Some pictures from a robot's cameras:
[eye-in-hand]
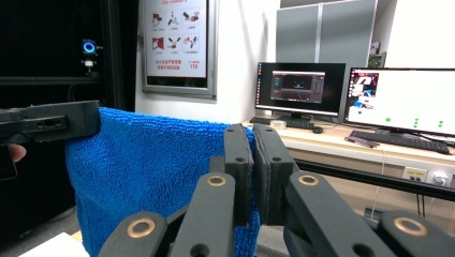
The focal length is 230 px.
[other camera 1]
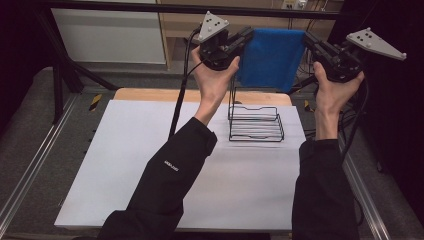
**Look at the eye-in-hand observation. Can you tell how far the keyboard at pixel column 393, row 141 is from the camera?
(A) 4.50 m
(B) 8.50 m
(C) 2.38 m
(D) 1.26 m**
(D)

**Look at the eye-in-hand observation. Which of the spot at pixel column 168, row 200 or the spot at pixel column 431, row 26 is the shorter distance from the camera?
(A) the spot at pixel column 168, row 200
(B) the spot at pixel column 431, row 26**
(A)

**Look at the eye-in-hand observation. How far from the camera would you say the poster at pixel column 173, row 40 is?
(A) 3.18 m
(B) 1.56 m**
(B)

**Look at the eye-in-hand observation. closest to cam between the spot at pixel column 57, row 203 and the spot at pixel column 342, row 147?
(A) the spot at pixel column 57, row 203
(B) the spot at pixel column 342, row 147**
(B)

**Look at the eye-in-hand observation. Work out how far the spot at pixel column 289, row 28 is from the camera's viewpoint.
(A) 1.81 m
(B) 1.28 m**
(A)

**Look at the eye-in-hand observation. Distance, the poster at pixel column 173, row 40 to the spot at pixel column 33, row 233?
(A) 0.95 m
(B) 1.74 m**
(B)

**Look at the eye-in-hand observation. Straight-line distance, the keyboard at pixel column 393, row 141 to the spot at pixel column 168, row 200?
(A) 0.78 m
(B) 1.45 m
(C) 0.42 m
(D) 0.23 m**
(B)

